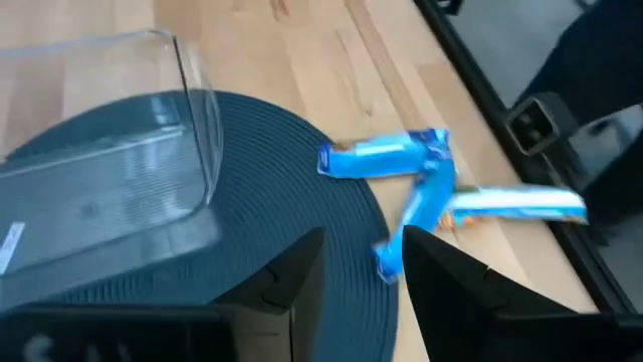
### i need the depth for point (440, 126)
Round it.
approximately 35 cm

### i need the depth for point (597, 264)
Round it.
approximately 29 cm

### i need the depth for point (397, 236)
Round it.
approximately 25 cm

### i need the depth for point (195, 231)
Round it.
approximately 28 cm

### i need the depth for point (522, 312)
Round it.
approximately 6 cm

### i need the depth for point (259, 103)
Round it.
approximately 34 cm

